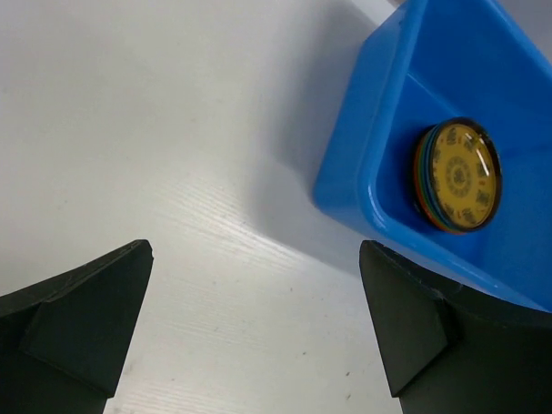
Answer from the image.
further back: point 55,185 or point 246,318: Point 246,318
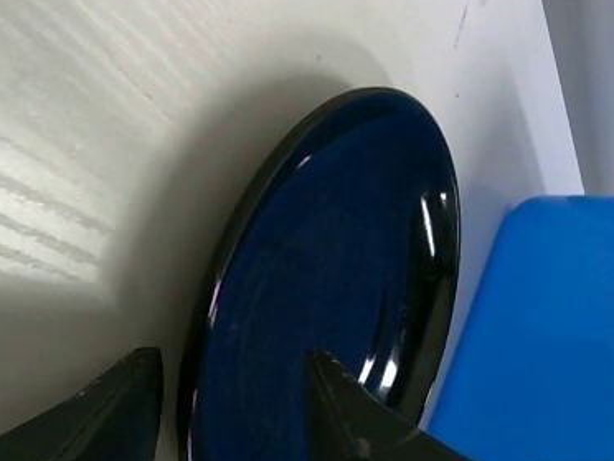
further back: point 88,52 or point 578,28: Point 578,28
